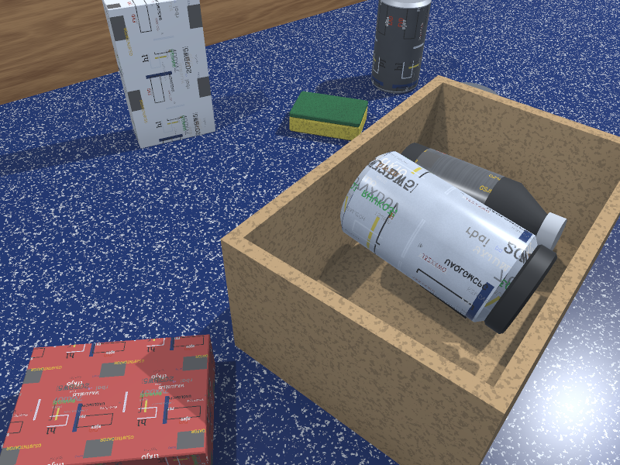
Find the distance between the jar located at <445, 240> and the camera.
(A) 550 millimetres (B) 369 millimetres (C) 247 millimetres
Answer: (B) 369 millimetres
Depth to the sponge located at <328, 115>, please.
(A) 653 millimetres (B) 199 millimetres (C) 361 millimetres
Answer: (A) 653 millimetres
Please tell me the depth of the point at <518, 382> as seen from the camera.
(A) 626 millimetres (B) 285 millimetres (C) 3016 millimetres (D) 1375 millimetres
Answer: (B) 285 millimetres
In terms of depth, which comes first from the camera: the point at <387, 171> or the point at <496, 411>?
(A) the point at <387, 171> (B) the point at <496, 411>
Answer: (B) the point at <496, 411>
between the point at <410, 379> and the point at <439, 307> which is further from camera
(A) the point at <439, 307> (B) the point at <410, 379>
Answer: (A) the point at <439, 307>
Please report the distance between the lens and the point at <450, 424>.
(A) 97 millimetres (B) 308 millimetres (C) 173 millimetres (D) 548 millimetres
Answer: (B) 308 millimetres
Please report the distance between the lens and the point at <365, 151>.
(A) 270 millimetres (B) 454 millimetres (C) 763 millimetres (D) 161 millimetres
Answer: (B) 454 millimetres
